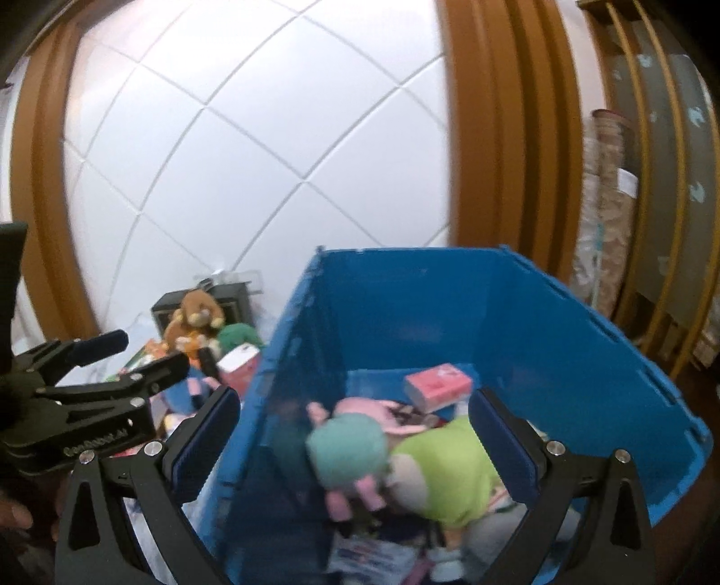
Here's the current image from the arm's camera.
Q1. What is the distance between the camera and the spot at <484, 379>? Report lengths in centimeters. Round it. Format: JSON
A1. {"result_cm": 57}

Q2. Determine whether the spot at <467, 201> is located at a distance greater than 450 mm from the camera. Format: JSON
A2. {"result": true}

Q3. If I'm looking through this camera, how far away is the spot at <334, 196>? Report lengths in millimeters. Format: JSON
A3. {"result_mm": 767}

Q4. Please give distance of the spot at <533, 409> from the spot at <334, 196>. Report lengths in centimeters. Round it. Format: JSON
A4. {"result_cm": 73}

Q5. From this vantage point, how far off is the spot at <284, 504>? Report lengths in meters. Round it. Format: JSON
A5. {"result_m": 0.17}

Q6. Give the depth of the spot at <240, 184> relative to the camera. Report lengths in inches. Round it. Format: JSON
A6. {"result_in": 28}

